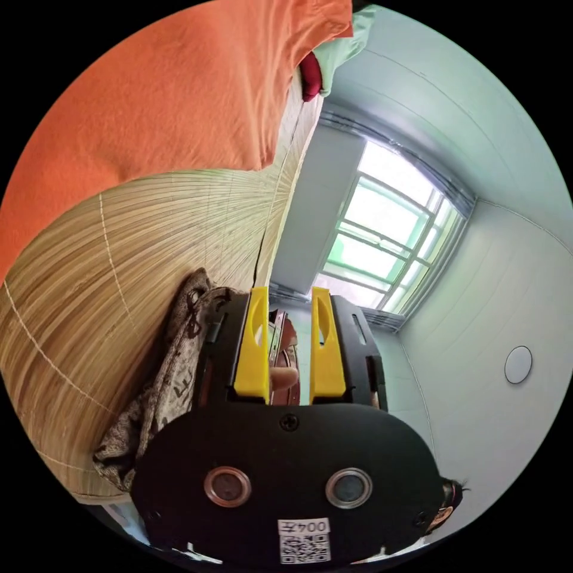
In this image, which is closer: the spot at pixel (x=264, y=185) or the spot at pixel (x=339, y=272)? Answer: Looking at the spot at pixel (x=264, y=185) and the spot at pixel (x=339, y=272), what sits nearer the lens is the spot at pixel (x=264, y=185).
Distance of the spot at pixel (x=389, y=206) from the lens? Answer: In this image, the depth of the spot at pixel (x=389, y=206) is roughly 2.39 m.
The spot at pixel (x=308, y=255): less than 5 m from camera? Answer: yes
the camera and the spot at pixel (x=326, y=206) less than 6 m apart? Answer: yes
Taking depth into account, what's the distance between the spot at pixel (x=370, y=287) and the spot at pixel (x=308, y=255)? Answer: The spot at pixel (x=370, y=287) and the spot at pixel (x=308, y=255) sit about 1.51 m from each other.
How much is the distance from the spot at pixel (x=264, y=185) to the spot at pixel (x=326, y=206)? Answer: Between the spot at pixel (x=264, y=185) and the spot at pixel (x=326, y=206), the distance is 2.34 m.
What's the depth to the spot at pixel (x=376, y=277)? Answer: The spot at pixel (x=376, y=277) appears at a camera distance of 3.18 m.
